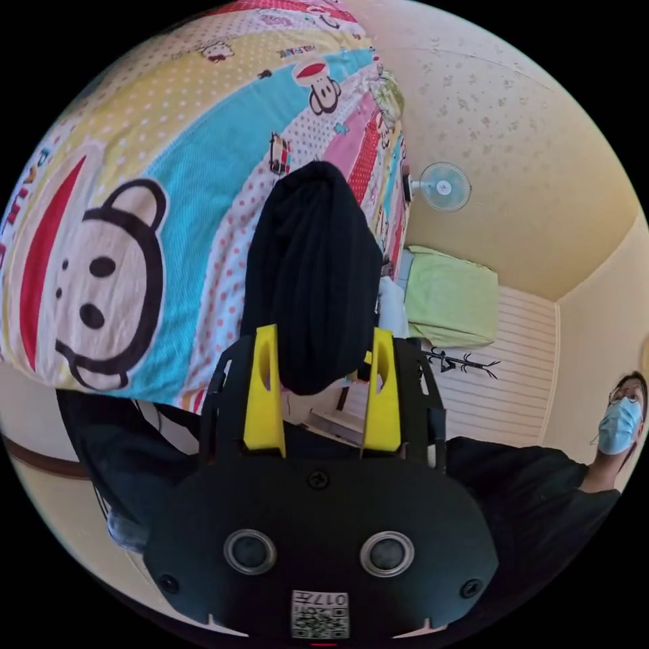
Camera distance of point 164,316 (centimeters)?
About 11.5 cm
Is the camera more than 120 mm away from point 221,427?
No
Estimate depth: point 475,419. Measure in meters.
About 1.434 m
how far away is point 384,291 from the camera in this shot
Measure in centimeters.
About 57.9 cm
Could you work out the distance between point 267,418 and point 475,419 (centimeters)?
About 219.2 cm
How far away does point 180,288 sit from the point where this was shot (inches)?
About 4.9 in
